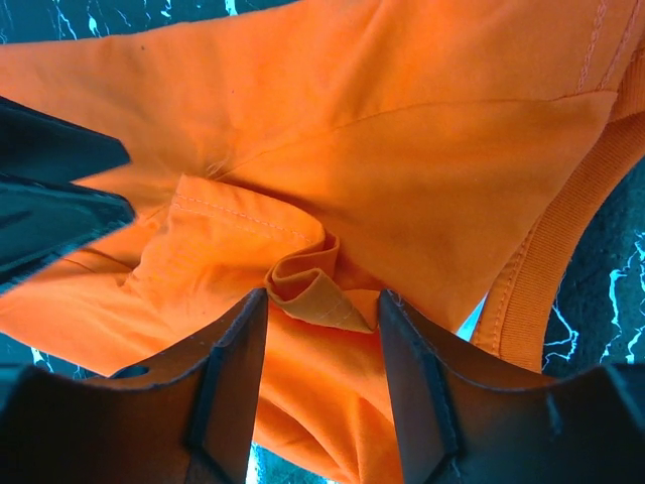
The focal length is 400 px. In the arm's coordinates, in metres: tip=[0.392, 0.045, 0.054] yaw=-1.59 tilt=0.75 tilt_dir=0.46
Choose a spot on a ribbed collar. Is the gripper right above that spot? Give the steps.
Ribbed collar: at (549, 273)
Spot straight below the gripper: (321, 297)
Gap right in the image ~ 0.080 m
Gap up in the image ~ 0.008 m
Image right, in the arm's axes = (cos(yaw), sin(yaw)) = (cos(-1.59), sin(-1.59)) = (-0.019, -1.000)
Image up, in the arm's axes = (-sin(yaw), cos(yaw)) = (1.000, -0.019)
Move = gap right * image right + gap up * image up = 0.080 * (-0.019, -1.000) + 0.008 * (1.000, -0.019) = (0.006, -0.080) m
Target = tip + move = (0.392, 0.045) + (0.006, -0.080) = (0.398, -0.035) m
Distance to move = sqrt(0.006**2 + (-0.080)**2) = 0.080 m
Lined up (within 0.02 m)? 0.080 >= 0.02, so no
